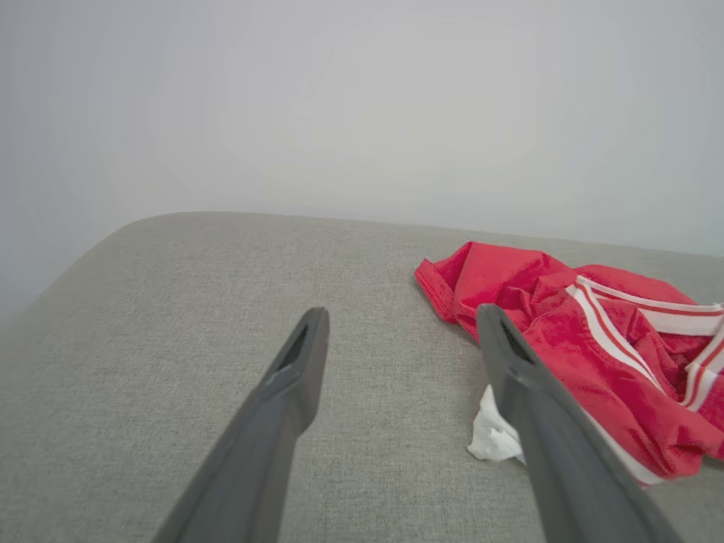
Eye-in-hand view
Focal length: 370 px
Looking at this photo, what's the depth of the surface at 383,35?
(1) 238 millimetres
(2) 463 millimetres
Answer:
(2)
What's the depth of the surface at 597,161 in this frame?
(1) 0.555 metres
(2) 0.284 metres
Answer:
(1)
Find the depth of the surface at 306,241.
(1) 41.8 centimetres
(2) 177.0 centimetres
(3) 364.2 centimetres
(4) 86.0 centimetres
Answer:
(1)
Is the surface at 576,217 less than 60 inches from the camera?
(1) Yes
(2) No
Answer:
(1)
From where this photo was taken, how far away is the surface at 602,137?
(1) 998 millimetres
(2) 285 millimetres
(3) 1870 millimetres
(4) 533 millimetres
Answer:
(4)
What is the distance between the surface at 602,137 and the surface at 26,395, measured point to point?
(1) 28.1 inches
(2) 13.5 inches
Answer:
(1)
